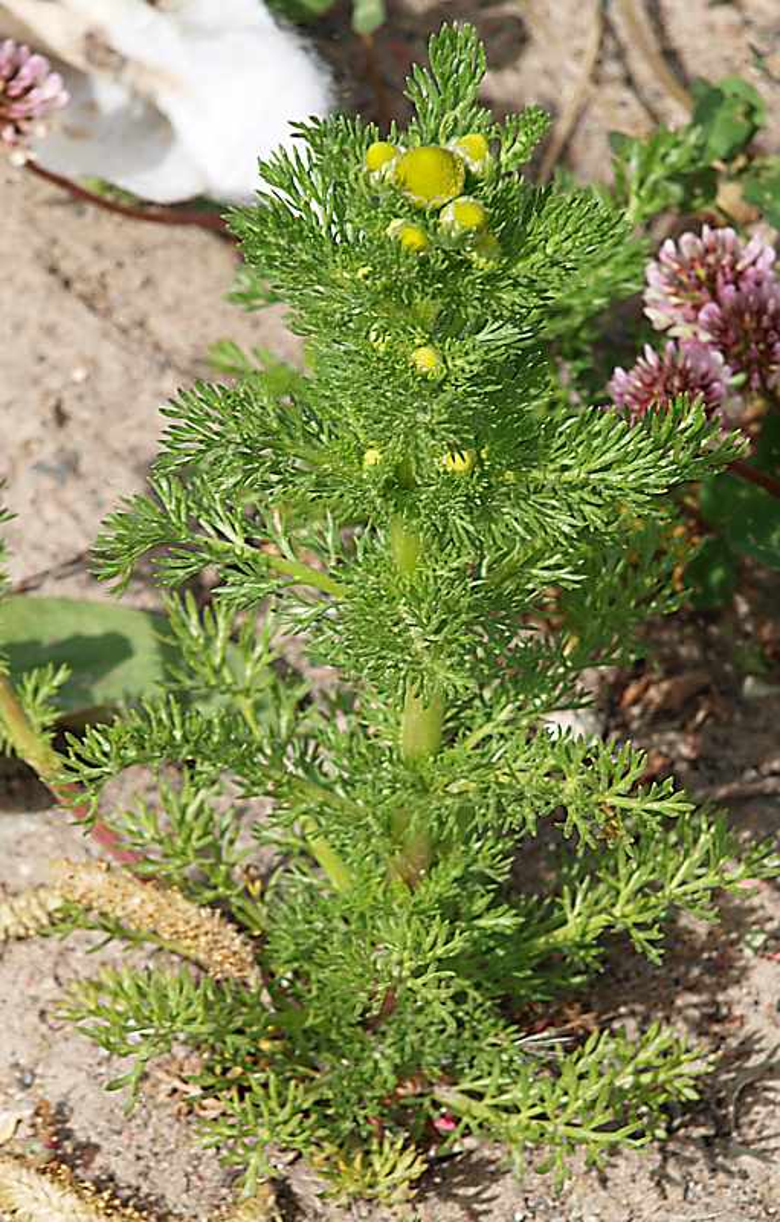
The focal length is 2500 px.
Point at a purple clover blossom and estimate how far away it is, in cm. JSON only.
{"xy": [672, 379], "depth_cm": 40.2}
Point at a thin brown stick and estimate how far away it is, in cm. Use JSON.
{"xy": [128, 208], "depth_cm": 50.0}
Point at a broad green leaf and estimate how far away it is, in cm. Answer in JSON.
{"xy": [727, 115], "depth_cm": 47.2}
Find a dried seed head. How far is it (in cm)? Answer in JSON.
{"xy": [161, 917], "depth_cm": 38.7}
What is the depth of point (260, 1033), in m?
0.373
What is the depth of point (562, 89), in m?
0.540
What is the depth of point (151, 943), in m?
0.394
